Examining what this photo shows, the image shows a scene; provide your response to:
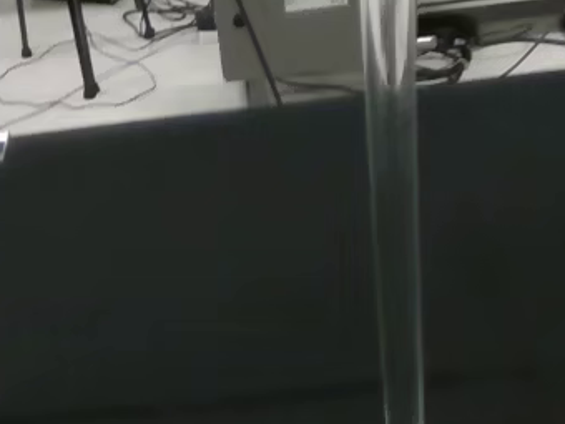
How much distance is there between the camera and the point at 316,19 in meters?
2.224

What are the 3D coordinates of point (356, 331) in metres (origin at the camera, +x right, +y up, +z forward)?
(0.044, -0.071, 0.597)

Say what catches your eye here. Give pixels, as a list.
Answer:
- rod (399, 286)

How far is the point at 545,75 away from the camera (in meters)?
0.848

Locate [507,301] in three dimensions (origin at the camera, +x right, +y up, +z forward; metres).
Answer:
(0.133, -0.054, 0.610)

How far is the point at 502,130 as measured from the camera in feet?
2.553

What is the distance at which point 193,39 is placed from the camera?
282.6 centimetres

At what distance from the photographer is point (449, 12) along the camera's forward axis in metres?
2.428

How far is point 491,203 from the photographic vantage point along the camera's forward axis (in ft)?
2.291

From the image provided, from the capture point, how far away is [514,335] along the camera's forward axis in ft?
1.920

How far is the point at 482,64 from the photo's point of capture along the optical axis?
2.434 meters

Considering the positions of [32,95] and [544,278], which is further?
[32,95]

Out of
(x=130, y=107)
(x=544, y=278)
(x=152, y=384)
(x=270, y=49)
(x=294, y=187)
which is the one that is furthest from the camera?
(x=130, y=107)

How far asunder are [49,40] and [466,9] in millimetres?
1202

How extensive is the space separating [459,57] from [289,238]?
1851 mm

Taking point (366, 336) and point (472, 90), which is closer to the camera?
point (366, 336)

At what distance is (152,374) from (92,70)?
205.0 cm

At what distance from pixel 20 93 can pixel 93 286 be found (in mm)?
2089
